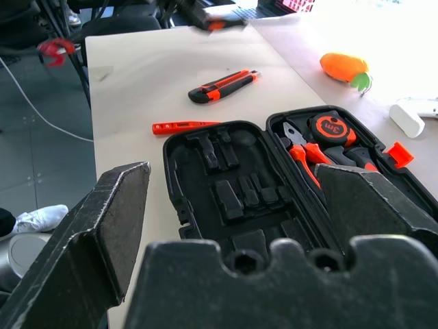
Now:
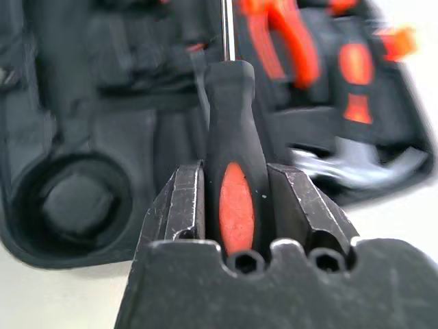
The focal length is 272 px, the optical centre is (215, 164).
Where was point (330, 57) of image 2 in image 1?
hidden
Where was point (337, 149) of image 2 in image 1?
hidden
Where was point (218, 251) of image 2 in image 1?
on the gripper
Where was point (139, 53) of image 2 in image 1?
[247, 196]
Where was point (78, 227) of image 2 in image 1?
hidden
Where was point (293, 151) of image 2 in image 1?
hidden
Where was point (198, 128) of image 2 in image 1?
[288, 234]
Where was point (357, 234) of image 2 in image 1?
on the gripper
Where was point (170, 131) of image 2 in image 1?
[273, 239]
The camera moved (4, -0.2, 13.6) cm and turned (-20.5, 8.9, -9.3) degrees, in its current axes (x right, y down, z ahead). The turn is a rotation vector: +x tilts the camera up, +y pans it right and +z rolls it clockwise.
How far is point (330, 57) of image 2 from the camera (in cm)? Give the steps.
Same point in image 1: hidden, so can't triangulate
Depth ≈ 21.6 cm
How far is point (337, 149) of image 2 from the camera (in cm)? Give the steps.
Same point in image 1: hidden, so can't triangulate
Depth ≈ 19.3 cm
